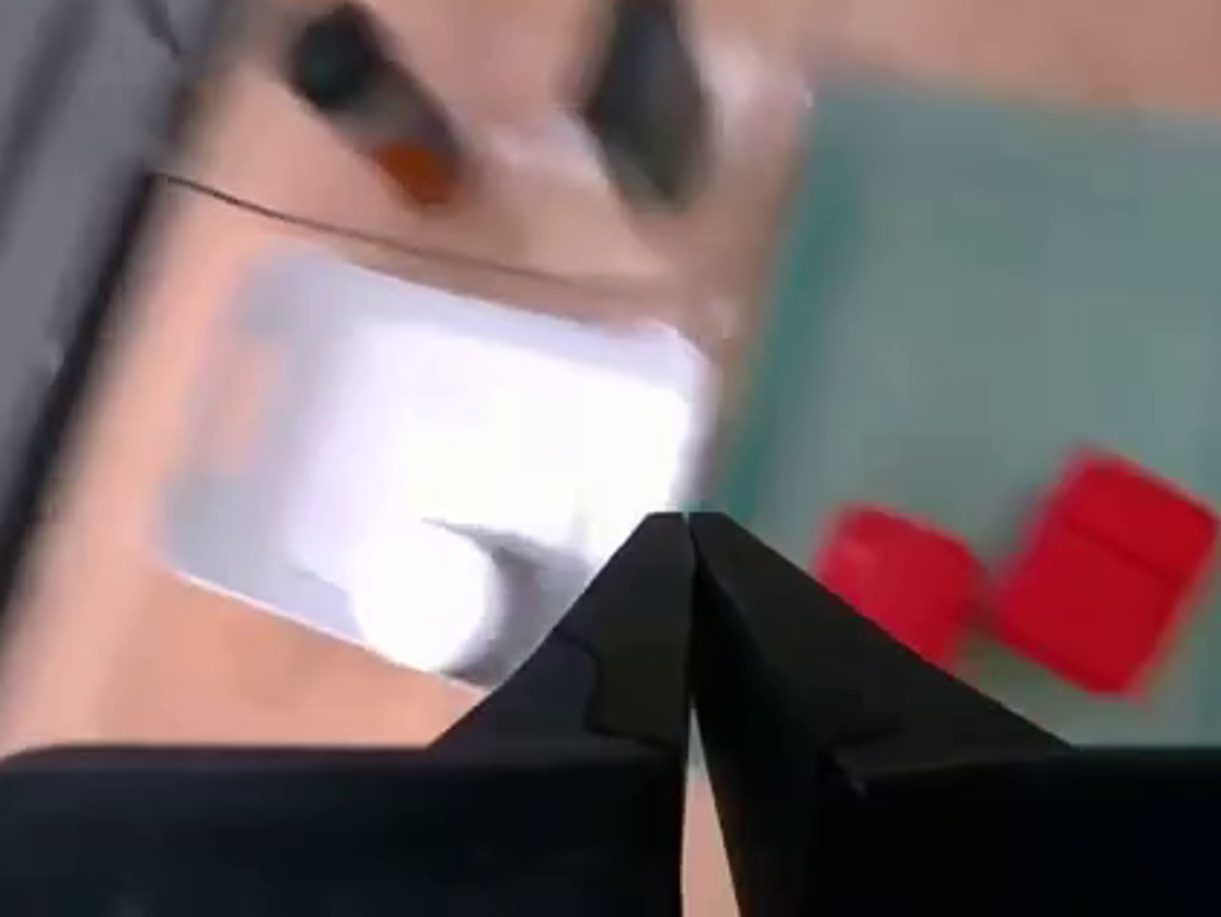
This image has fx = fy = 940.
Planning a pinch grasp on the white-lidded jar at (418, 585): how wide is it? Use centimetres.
4.9 centimetres
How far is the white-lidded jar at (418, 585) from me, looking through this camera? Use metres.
0.292 metres
